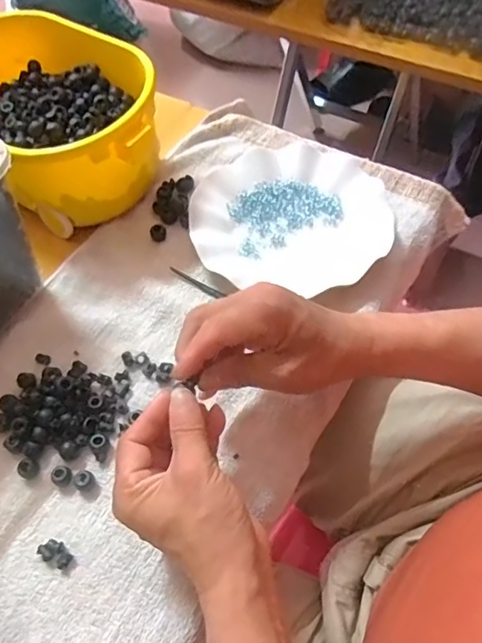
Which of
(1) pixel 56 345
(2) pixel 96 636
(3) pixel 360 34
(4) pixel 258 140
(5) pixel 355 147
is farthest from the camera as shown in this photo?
(5) pixel 355 147

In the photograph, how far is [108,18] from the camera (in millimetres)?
1592

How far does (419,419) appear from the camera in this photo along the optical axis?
45.9 cm

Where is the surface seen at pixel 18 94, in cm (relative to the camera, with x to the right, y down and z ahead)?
(-22.6, -22.5, 57.7)

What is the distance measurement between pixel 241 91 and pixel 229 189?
1.24m

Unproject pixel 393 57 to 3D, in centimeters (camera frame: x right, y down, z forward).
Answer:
(19.0, -32.0, 71.4)

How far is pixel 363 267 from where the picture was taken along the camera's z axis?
47.6 centimetres

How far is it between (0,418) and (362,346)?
292mm

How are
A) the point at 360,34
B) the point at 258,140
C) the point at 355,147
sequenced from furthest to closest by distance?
the point at 355,147 > the point at 360,34 > the point at 258,140

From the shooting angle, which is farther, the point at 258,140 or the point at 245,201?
the point at 258,140

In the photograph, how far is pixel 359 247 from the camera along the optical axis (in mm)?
500

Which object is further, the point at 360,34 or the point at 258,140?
the point at 360,34

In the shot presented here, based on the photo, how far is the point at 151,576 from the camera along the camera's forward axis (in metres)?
0.35

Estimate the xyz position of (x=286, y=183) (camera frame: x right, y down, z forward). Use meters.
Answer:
(0.045, -0.133, 0.552)

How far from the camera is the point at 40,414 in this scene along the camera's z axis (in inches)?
16.13

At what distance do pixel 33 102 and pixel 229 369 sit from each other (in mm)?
381

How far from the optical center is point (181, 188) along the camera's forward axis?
56.3 centimetres

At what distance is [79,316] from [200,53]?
4.420ft

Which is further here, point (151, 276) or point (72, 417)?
point (151, 276)

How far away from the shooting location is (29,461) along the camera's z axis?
0.40m

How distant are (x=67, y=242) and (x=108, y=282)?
0.238 ft

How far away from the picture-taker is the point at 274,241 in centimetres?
51.8

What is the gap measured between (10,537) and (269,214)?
368mm
